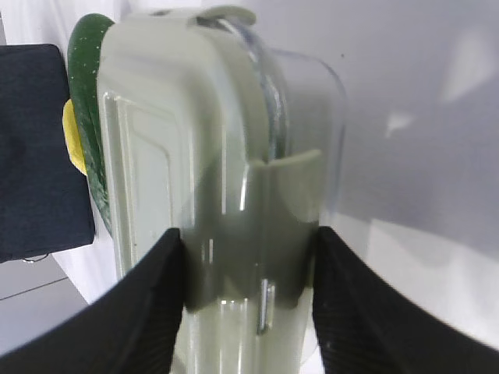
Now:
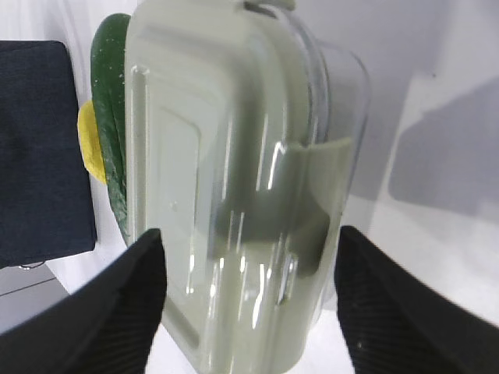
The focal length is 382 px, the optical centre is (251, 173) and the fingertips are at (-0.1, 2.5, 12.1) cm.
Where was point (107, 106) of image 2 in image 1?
[83, 101]
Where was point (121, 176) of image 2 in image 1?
[99, 166]
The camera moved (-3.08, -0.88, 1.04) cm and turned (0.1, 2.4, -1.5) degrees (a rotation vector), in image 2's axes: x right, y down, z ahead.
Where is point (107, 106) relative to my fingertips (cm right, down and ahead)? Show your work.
Same point in image 1: (83, 101)
Lens distortion: small
Corrected for the turn = (83, 101) rotated by (-0.1, -2.4, 1.5) degrees = (66, 96)
Disparity in x = 66 − 107 = -41 px
Pixels from centre = 66 − 251 = -185 px
Depth = (focal length × move right − pixels from centre × move ahead) / disparity = (382 × (-3.08) − (-185) × 1.04) / (-41) = (-1176.56 − (-192.4)) / (-41) = -984.16 / (-41) = 24.0 cm
Right of the camera = (x − centre x) × depth / focal length = (107 − 251) × 24.0 / 382 = -9.0 cm
Down from the camera = (y − centre y) × depth / focal length = (106 − 173) × 24.0 / 382 = -4.2 cm
Offset = (right, down, depth) − fingertips = (-9.0, -4.2, 24.0) − (-0.1, 2.5, 12.1) = (-8.9, -6.7, 11.9) cm
Between the fingers? no
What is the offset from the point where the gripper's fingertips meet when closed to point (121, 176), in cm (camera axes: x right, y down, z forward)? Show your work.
Same point in image 1: (99, 166)
Lens distortion: small
Corrected for the turn = (99, 166) rotated by (-0.1, -2.4, 1.5) degrees = (80, 162)
Disparity in x = 80 − 121 = -41 px
Pixels from centre = 80 − 251 = -171 px
Depth = (focal length × move right − pixels from centre × move ahead) / disparity = (382 × (-3.08) − (-171) × 1.04) / (-41) = (-1176.56 − (-177.84)) / (-41) = -998.72 / (-41) = 24.4 cm
Right of the camera = (x − centre x) × depth / focal length = (121 − 251) × 24.4 / 382 = -8.3 cm
Down from the camera = (y − centre y) × depth / focal length = (176 − 173) × 24.4 / 382 = 0.2 cm
Offset = (right, down, depth) − fingertips = (-8.3, 0.2, 24.4) − (-0.1, 2.5, 12.1) = (-8.2, -2.3, 12.3) cm
Between the fingers? no
